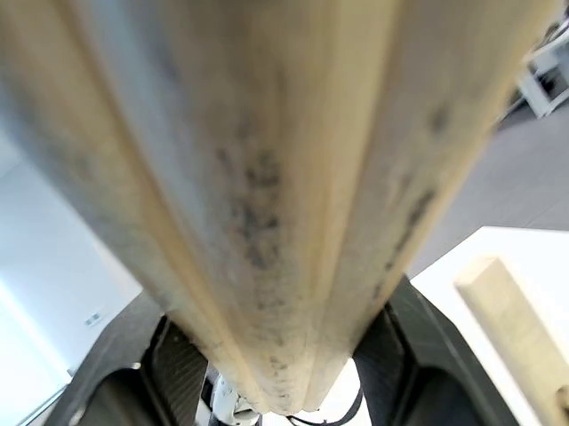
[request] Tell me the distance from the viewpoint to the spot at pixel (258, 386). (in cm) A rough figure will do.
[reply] 9 centimeters
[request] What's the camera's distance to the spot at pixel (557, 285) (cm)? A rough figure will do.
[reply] 42 centimeters
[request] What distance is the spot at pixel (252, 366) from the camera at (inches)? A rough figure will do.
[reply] 3 inches
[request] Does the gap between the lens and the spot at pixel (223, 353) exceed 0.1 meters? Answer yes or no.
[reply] no
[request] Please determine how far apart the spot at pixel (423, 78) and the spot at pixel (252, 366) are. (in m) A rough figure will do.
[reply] 0.08 meters
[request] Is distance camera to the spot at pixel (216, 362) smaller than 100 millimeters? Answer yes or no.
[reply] yes
